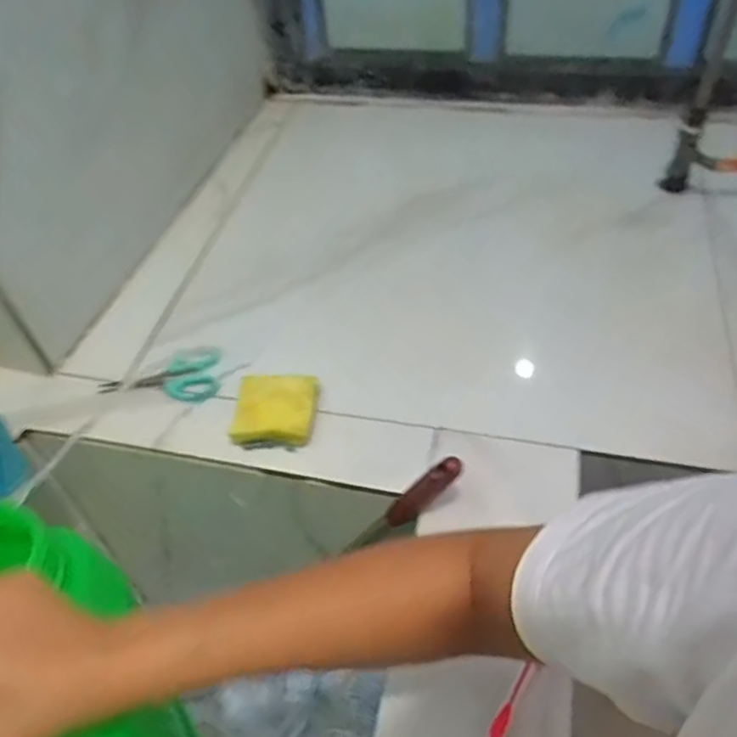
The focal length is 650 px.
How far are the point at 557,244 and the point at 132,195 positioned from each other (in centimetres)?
55.5

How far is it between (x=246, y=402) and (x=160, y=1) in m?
0.53

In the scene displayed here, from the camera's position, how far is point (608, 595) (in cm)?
24.6

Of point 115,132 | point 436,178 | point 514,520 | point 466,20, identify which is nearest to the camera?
point 514,520

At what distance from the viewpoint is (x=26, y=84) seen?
613mm

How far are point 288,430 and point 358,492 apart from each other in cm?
8.8

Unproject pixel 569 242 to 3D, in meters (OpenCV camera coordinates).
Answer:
(0.272, -0.171, 0.886)

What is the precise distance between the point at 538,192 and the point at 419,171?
20.2cm

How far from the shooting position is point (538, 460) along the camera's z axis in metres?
0.57

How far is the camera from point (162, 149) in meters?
0.83

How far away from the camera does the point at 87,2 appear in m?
0.69

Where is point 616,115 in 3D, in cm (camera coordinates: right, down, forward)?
(34.9, -35.8, 92.3)

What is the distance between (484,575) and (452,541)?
0.03 meters

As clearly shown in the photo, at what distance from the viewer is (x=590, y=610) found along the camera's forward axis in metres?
0.25

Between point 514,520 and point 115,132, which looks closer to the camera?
point 514,520

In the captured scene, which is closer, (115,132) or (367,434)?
(367,434)

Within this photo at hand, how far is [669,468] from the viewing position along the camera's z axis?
1.876ft

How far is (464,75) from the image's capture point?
96.2 cm

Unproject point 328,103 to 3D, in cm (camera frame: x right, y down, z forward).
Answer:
(-6.2, -41.0, 101.2)

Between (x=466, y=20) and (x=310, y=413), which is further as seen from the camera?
(x=466, y=20)

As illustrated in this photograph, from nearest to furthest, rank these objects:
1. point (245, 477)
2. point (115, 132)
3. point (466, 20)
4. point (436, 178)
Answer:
point (245, 477), point (115, 132), point (466, 20), point (436, 178)

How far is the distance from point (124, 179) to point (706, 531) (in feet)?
2.42

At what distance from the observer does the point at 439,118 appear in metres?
1.04
